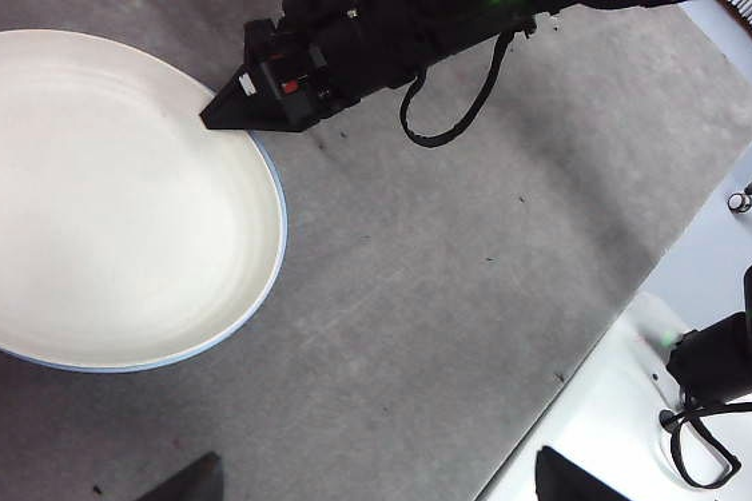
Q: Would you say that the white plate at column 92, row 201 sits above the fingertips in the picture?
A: yes
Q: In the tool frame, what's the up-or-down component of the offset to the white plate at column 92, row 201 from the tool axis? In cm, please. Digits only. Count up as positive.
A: +1.7
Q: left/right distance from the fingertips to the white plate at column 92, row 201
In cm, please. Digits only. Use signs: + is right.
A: -15.6
